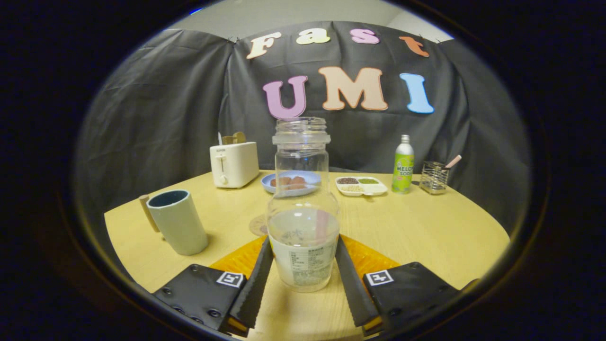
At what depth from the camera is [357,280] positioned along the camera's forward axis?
0.07 meters

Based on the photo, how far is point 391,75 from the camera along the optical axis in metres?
0.58

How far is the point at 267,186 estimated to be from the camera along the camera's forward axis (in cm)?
43.6

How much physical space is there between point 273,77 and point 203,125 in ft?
1.96

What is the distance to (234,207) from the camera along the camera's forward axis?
1.222 feet

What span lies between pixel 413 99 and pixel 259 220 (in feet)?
2.97

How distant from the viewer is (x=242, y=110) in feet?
3.14

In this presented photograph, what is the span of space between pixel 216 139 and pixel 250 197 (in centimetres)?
83.2

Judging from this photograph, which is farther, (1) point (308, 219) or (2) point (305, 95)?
(2) point (305, 95)

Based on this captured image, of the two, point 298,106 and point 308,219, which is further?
point 298,106

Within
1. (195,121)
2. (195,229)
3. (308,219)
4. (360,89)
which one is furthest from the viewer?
(195,121)

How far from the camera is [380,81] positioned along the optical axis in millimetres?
607

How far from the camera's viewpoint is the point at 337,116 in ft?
2.44

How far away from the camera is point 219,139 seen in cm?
100.2

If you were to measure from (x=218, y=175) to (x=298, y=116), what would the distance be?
58.3 centimetres

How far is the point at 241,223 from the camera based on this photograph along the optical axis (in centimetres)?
30.3

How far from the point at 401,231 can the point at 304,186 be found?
254mm

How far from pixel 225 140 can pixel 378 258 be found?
0.60 metres

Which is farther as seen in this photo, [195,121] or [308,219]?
[195,121]

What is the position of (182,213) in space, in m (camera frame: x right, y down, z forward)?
(-0.180, 0.062, 0.164)

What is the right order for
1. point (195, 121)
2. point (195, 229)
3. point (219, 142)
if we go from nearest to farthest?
point (195, 229) → point (195, 121) → point (219, 142)

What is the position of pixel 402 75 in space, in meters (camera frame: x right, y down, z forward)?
(0.533, -0.652, 0.552)

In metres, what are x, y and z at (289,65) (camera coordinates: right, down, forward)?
(-0.113, -0.826, 0.746)
